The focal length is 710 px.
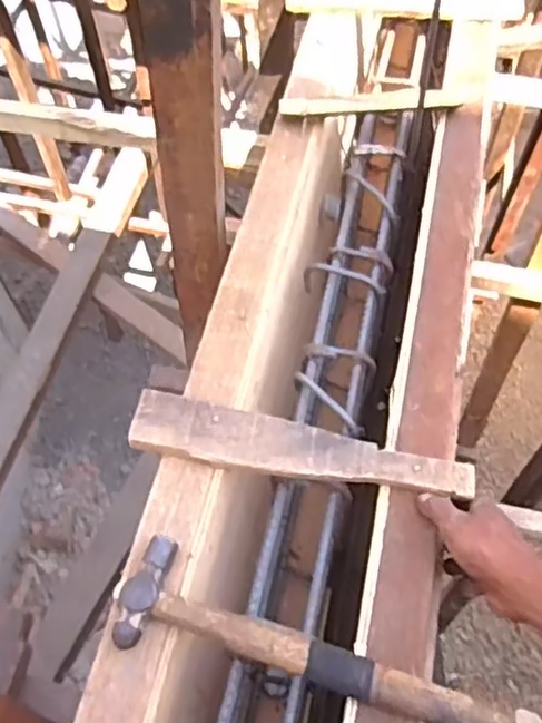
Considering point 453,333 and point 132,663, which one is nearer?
point 132,663

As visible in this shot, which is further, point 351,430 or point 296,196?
point 296,196

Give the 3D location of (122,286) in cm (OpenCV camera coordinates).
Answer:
(-52.5, -26.6, 250.7)

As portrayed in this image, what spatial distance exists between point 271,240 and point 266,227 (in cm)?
2.1

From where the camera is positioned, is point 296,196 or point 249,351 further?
point 296,196

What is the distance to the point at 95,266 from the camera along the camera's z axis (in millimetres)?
2446

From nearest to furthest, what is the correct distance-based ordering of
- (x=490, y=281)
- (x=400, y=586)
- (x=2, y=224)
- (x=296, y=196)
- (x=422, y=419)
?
(x=400, y=586), (x=422, y=419), (x=296, y=196), (x=490, y=281), (x=2, y=224)

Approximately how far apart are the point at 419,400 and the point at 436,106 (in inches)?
17.60

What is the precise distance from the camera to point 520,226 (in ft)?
7.485

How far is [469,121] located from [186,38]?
1.400 feet

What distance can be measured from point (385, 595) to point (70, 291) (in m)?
2.010

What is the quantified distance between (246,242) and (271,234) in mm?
32

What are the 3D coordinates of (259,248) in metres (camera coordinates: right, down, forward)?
(-0.013, -0.136, 0.849)

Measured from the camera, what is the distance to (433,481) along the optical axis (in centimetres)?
66.3

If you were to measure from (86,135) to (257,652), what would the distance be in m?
1.211

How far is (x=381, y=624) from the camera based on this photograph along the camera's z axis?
0.618 metres

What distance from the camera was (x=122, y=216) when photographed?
2809mm

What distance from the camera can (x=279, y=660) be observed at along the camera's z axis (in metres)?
0.590

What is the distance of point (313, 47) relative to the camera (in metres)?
1.017

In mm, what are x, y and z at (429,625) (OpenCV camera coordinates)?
(140, 233, 640)

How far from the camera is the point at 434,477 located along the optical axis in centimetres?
66.5

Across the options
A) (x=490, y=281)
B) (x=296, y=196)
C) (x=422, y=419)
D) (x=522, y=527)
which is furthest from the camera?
(x=490, y=281)

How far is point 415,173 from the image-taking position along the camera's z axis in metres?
0.933
